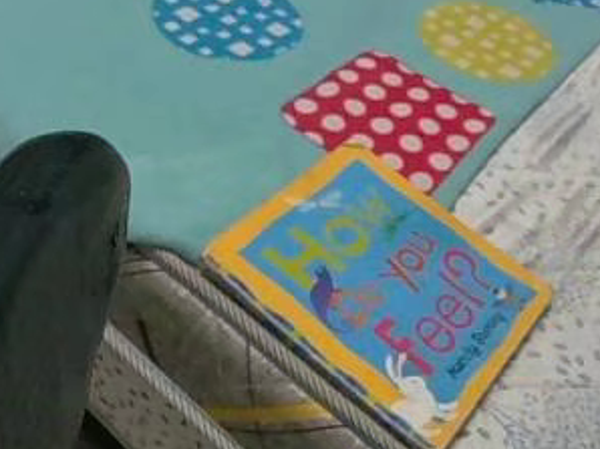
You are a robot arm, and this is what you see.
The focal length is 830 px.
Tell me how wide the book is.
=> Somewhere near 18.7 cm.
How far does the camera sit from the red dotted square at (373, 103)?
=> Somewhere near 68.3 cm.
